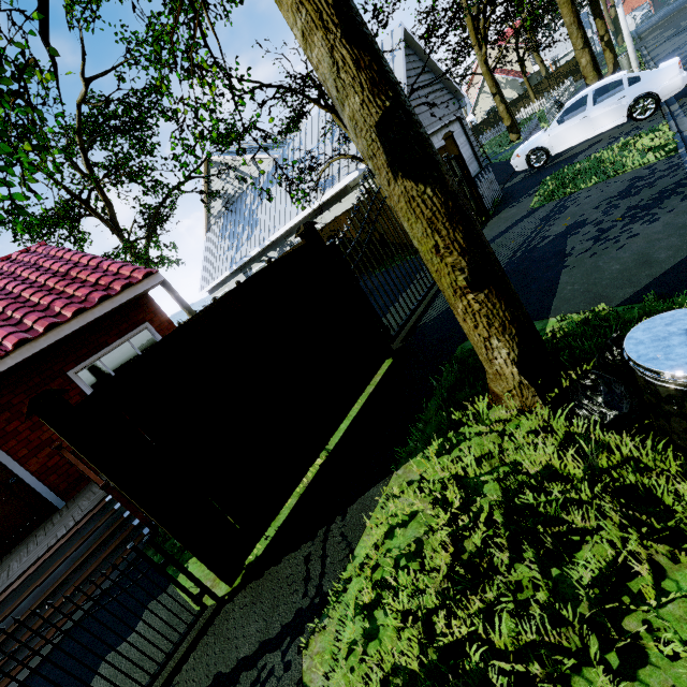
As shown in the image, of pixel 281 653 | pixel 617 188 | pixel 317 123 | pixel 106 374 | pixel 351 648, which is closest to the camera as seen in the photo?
pixel 351 648

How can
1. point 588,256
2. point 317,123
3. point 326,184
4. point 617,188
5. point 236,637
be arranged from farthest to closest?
point 317,123
point 326,184
point 617,188
point 588,256
point 236,637

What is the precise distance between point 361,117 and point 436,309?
4.59 meters

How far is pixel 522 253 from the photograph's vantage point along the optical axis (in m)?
6.65

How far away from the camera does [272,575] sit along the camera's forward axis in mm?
3473

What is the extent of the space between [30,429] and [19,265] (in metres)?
5.47

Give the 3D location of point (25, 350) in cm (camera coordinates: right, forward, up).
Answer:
(-607, 655, -13)

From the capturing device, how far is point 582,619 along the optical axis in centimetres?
197

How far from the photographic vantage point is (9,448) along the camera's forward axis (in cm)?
661

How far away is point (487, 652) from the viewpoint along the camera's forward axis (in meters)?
1.98

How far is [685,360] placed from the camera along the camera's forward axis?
6.20 feet

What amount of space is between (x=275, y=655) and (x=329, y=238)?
12.9 meters

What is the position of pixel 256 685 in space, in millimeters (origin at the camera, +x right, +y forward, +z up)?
(-674, 2646, -2634)

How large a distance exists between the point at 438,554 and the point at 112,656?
386cm

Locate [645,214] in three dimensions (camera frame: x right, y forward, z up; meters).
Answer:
(4.76, 5.41, 2.04)

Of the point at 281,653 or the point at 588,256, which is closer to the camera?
the point at 281,653

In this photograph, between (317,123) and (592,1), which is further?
(592,1)

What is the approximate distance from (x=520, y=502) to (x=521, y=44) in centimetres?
6022

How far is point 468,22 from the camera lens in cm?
1906

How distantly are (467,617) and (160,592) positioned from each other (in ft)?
12.5

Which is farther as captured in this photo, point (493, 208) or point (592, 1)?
point (592, 1)

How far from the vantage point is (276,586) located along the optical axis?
3.33 meters

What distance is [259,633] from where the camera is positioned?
3.00 meters
